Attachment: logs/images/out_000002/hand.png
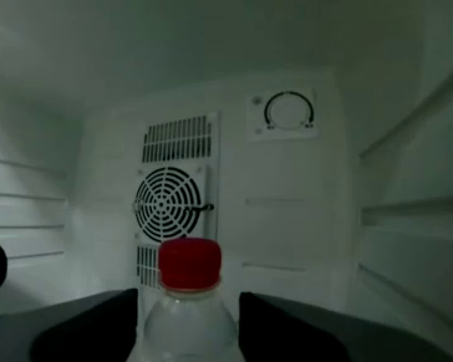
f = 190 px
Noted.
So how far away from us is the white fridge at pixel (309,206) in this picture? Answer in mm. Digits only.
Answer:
187
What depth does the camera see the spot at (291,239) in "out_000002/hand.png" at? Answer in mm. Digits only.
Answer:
186
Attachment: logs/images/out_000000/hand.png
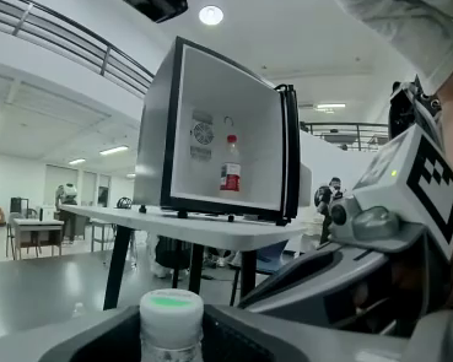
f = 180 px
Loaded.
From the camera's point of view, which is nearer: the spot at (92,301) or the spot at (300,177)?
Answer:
spot at (300,177)
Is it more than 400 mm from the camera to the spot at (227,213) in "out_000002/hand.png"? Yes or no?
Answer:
No
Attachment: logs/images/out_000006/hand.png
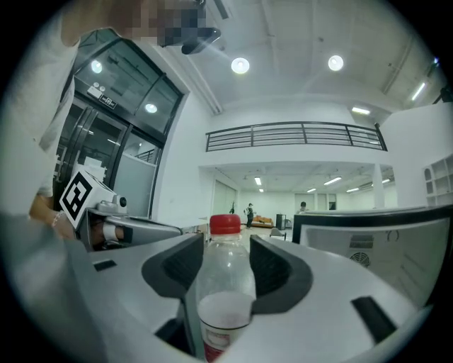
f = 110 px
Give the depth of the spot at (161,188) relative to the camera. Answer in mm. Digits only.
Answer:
2424
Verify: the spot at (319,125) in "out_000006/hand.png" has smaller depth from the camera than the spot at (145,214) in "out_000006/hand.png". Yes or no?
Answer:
No
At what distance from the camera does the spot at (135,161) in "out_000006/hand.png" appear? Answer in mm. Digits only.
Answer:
2012
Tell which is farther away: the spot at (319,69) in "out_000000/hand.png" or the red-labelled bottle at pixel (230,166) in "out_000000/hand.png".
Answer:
spot at (319,69) in "out_000000/hand.png"
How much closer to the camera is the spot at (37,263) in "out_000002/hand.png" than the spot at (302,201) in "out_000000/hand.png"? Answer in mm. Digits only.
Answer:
494
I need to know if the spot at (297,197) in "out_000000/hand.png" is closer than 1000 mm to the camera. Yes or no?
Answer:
Yes
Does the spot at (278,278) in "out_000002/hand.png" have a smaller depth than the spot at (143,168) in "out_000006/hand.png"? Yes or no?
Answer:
Yes
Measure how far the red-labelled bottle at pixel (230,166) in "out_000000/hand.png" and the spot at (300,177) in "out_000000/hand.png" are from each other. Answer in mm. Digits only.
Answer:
245
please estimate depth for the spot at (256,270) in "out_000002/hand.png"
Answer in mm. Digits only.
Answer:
191
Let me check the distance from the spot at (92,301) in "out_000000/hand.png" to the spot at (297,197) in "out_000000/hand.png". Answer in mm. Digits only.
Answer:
1657
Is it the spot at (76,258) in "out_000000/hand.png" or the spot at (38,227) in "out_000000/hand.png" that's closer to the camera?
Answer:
spot at (38,227) in "out_000000/hand.png"
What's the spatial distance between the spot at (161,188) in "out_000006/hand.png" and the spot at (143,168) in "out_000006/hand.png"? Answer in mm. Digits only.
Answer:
678
